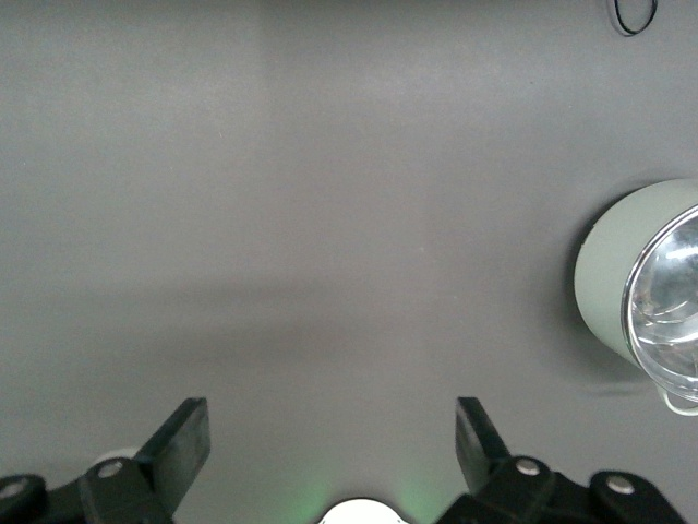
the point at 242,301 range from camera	60.6 centimeters
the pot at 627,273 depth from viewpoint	46.1 centimeters
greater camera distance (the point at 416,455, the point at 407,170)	the point at 416,455
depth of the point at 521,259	58.3 centimeters
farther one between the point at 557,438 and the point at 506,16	the point at 557,438
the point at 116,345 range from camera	62.8 centimeters
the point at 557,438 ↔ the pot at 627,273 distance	32.3 centimeters
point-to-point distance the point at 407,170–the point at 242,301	29.4 centimeters
